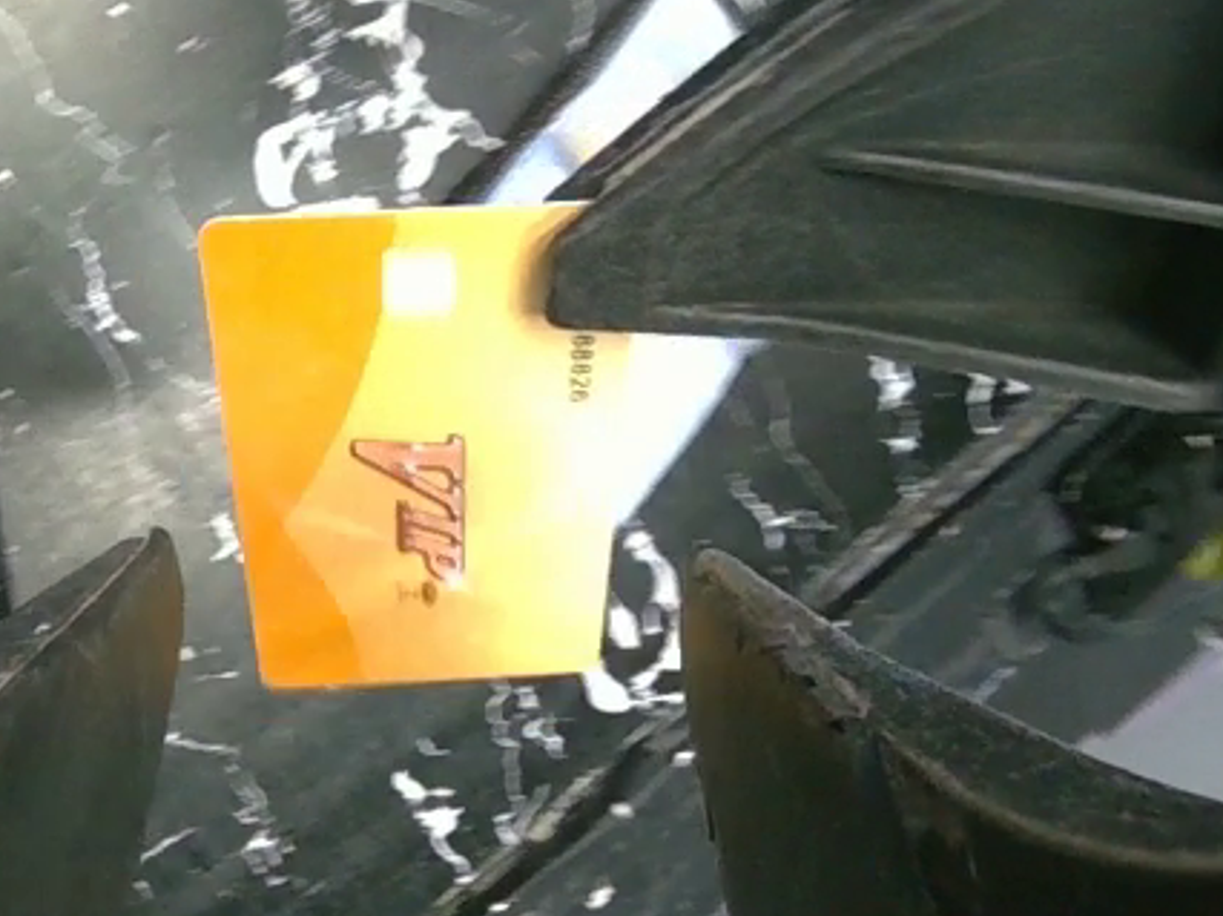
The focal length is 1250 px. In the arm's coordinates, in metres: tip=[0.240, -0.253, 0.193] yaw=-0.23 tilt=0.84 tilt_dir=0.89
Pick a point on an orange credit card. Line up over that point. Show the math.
Orange credit card: at (423, 452)
Where the gripper would land: (341, 512)
Gap right in the picture ≈ 0.008 m
Gap up in the picture ≈ 0.009 m
Picture right, in the arm's axes = (cos(yaw), sin(yaw)) = (cos(-0.23), sin(-0.23)) = (0.974, -0.228)
Picture up, in the arm's axes = (-sin(yaw), cos(yaw)) = (0.228, 0.974)
Move = gap right × picture right + gap up × picture up = 0.008 × (0.974, -0.228) + 0.009 × (0.228, 0.974) = (0.010, 0.007) m
Goal = tip + move = (0.240, -0.253) + (0.010, 0.007) = (0.250, -0.246) m
Distance to move = √(0.010² + 0.007²) = 0.012 m
Lined up before moving (within 0.02 m)? 0.012 < 0.02, so yes
